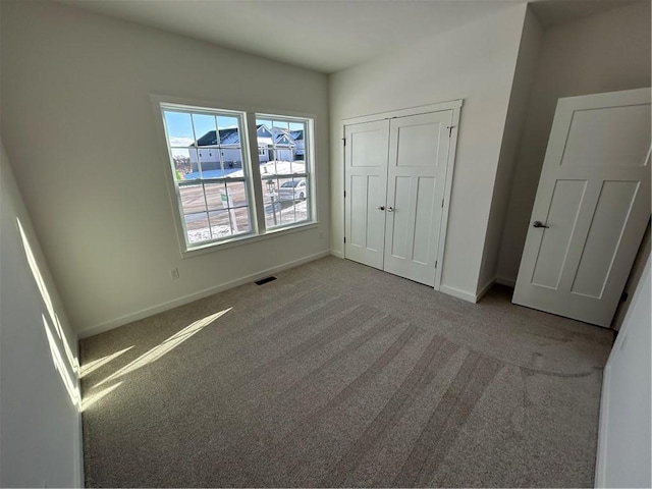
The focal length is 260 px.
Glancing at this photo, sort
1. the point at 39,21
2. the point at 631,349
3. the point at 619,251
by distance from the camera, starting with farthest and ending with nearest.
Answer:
the point at 619,251, the point at 39,21, the point at 631,349

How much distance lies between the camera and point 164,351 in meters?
2.14

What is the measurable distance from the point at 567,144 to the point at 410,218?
1.50 metres

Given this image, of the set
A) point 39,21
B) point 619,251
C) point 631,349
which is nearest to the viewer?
point 631,349

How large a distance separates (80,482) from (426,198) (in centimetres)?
332

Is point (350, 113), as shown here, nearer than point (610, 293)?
No

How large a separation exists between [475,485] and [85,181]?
10.8 ft

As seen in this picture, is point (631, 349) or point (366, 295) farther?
point (366, 295)

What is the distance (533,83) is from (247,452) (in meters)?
3.82

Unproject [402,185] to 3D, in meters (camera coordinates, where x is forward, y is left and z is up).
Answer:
(3.10, -0.93, 0.71)

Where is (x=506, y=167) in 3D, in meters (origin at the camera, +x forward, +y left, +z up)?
(2.56, -1.80, 0.77)

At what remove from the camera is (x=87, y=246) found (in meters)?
2.22

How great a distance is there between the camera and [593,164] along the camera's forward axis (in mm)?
2113

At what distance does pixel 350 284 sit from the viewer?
323 centimetres

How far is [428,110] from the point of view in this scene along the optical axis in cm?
267

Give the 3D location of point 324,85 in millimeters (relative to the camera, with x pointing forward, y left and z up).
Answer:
(3525, 21, 2193)

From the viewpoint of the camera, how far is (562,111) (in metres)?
2.14

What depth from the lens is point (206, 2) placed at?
1.90 meters

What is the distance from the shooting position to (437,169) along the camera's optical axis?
2.75 meters

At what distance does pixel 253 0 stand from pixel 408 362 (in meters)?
2.94

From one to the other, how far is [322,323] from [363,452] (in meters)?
1.17

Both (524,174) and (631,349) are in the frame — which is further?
(524,174)

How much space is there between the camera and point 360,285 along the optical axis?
10.5 ft
